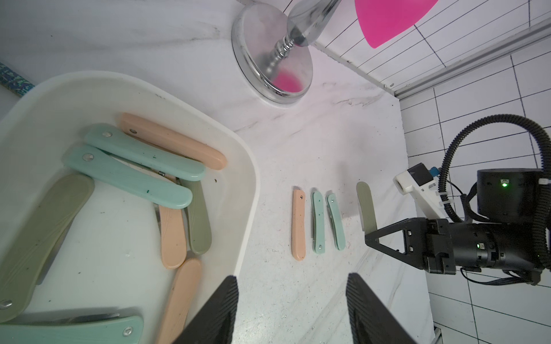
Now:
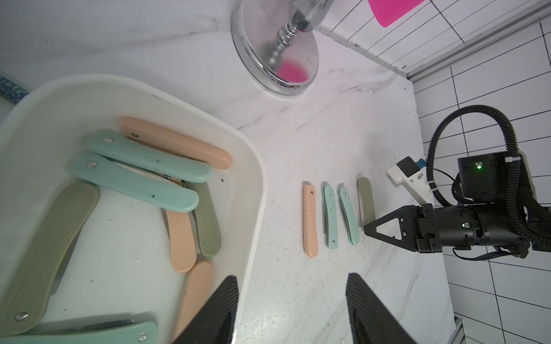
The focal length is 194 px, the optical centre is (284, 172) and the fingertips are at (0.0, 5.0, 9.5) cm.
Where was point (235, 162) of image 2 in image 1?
[229, 163]
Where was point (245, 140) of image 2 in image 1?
[241, 142]
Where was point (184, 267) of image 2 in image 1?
[173, 263]
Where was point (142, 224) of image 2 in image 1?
[134, 219]
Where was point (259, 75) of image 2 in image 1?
[256, 83]
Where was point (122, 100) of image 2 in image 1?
[125, 97]
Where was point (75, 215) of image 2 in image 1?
[67, 205]
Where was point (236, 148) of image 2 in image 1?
[231, 150]
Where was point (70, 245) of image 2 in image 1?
[61, 236]
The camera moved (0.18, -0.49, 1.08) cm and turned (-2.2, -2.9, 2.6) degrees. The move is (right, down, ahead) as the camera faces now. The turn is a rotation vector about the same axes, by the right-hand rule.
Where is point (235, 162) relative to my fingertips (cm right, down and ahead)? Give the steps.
In image 1: (229, 163)
Lens distortion: small
Without the rotation = (229, 163) rotated by (2.2, 2.9, -2.6) degrees = (239, 158)
Disparity in x = 239 - 235 = 4 px, too small to triangulate
Depth by eye ~ 21.4 cm
Right of the camera = (x - centre x) * depth / focal length = (235 - 284) * 21.4 / 194 = -5.4 cm
Down from the camera = (y - centre y) * depth / focal length = (162 - 172) * 21.4 / 194 = -1.1 cm
Offset = (right, down, depth) - fingertips = (-5.4, -1.1, 21.4) - (0.0, 5.0, 9.5) = (-5.4, -6.1, 11.9) cm
Between the fingers? no
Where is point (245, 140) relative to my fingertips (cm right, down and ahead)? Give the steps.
In image 1: (241, 142)
Lens distortion: small
Without the rotation = (241, 142) rotated by (2.2, 2.9, -2.6) degrees = (249, 136)
Disparity in x = 249 - 245 = 4 px, too small to triangulate
Depth by eye ~ 18.4 cm
Right of the camera = (x - centre x) * depth / focal length = (245 - 284) * 18.4 / 194 = -3.7 cm
Down from the camera = (y - centre y) * depth / focal length = (140 - 172) * 18.4 / 194 = -3.0 cm
Offset = (right, down, depth) - fingertips = (-3.7, -3.0, 18.4) - (0.0, 5.0, 9.5) = (-3.7, -8.0, 8.9) cm
Between the fingers? no
